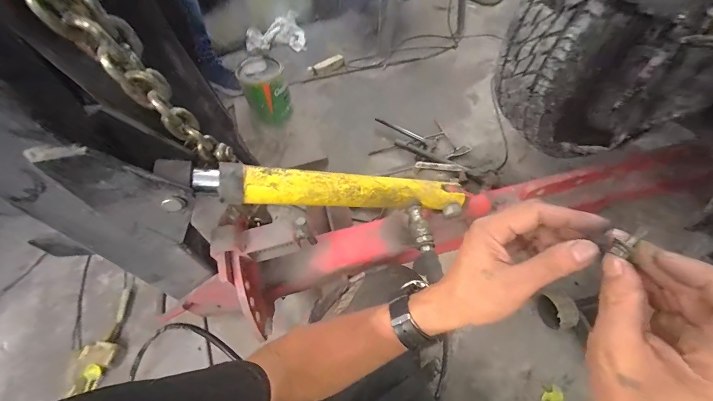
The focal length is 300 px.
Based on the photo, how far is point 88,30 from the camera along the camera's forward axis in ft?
0.74

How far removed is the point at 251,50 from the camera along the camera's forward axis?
1.47 metres

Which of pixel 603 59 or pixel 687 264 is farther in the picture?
pixel 603 59

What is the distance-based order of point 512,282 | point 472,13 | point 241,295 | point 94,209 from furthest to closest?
point 472,13
point 241,295
point 94,209
point 512,282

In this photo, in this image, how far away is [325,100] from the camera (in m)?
1.20

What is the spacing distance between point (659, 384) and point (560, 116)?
766 millimetres

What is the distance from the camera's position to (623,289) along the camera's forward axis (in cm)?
19.5

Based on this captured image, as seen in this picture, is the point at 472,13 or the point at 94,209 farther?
the point at 472,13

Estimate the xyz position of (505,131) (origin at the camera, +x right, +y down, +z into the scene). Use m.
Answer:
(0.541, -0.250, 1.088)

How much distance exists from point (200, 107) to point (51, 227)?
25.9 cm

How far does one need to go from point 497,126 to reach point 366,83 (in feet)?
1.79

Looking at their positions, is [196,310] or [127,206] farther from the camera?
[196,310]

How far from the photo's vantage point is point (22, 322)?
32.14 inches

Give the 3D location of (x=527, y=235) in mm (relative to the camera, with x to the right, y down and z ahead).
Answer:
(160, 33, 282)

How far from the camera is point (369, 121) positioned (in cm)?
114.5

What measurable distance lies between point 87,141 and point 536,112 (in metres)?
0.88

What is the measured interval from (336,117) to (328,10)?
86.0cm

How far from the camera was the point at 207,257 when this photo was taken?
539mm

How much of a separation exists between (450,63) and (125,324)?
149.5cm

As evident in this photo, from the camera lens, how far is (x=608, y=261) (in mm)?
204

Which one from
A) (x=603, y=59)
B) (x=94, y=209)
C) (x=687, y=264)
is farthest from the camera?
(x=603, y=59)

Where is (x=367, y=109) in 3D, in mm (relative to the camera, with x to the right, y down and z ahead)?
(42, -351, 1161)

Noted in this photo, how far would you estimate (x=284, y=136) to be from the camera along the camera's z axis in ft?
3.73
